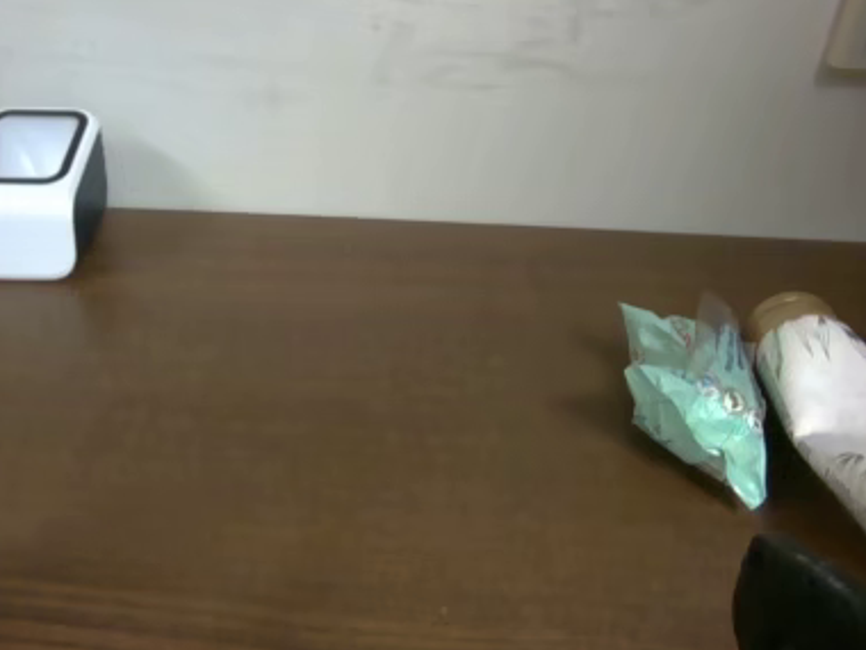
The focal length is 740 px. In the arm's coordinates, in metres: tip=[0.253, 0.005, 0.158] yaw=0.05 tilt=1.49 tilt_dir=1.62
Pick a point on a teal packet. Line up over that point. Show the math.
Teal packet: at (689, 372)
Spot straight below the gripper: below the image
Gap right in the image ≈ 0.168 m
Gap up in the image ≈ 0.236 m
Image right, in the arm's axes = (cos(yaw), sin(yaw)) = (cos(0.05), sin(0.05)) = (0.999, 0.050)
Image up, in the arm's axes = (-sin(yaw), cos(yaw)) = (-0.050, 0.999)
Move = gap right × image right + gap up × image up = 0.168 × (0.999, 0.050) + 0.236 × (-0.050, 0.999) = (0.156, 0.244) m
Target = tip + move = (0.253, 0.005) + (0.156, 0.244) = (0.409, 0.249) m
Distance to move = √(0.156² + 0.244²) = 0.290 m
Already lined up (within 0.02 m)? 0.290 ≥ 0.02, so no
